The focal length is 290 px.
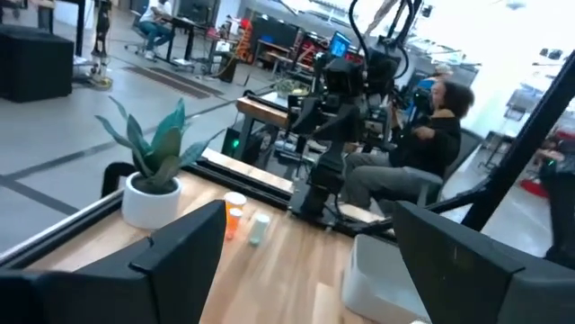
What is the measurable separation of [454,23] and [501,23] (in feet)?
2.032

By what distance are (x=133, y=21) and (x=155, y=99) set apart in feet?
8.496

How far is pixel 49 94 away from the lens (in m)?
2.875

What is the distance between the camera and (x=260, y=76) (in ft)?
16.881

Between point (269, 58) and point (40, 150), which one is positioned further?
point (269, 58)

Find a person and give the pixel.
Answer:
[432, 126]

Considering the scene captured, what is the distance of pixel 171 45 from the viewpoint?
17.176 ft

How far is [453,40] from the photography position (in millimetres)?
4391

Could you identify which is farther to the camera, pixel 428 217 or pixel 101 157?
pixel 101 157

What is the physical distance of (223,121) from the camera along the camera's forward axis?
12.704ft

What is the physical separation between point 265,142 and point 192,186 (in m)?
2.071

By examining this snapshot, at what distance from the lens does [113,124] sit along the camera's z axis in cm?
280.9

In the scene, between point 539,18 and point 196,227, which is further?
point 539,18

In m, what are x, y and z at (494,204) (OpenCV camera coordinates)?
(0.462, 0.091, 0.648)

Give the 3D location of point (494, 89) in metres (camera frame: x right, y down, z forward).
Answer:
(3.148, -1.144, 4.414)

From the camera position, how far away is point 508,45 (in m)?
4.190

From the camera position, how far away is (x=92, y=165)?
2.150 m

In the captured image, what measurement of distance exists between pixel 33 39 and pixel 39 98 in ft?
1.806
